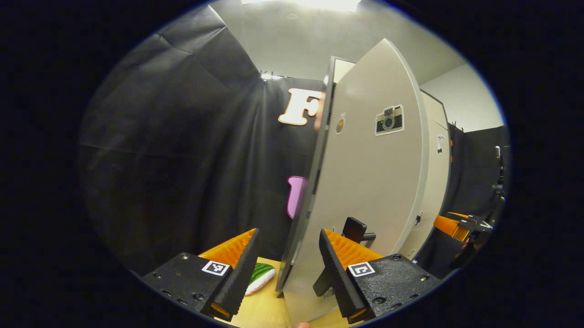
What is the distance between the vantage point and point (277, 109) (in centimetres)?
84.4

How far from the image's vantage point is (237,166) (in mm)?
732

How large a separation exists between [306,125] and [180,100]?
2.083 feet

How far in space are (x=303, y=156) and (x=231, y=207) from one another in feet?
1.657

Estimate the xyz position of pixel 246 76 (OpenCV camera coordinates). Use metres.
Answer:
(-0.245, -0.548, 0.622)

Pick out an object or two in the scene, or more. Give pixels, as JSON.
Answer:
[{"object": "light wooden floor", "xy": [267, 310]}]

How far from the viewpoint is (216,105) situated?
48.8cm

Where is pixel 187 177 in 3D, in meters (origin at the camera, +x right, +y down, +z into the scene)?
(-0.371, 0.050, 0.422)

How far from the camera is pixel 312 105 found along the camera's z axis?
76.4 cm

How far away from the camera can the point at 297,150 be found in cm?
79.2

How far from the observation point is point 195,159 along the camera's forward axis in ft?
1.481

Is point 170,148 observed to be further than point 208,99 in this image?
No

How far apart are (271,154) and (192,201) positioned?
20.29 inches

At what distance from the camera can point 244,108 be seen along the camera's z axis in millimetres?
708

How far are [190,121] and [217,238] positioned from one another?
2.114 feet

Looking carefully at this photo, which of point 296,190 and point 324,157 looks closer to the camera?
point 324,157

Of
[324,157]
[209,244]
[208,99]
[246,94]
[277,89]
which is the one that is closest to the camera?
[324,157]

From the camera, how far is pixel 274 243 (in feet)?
2.620
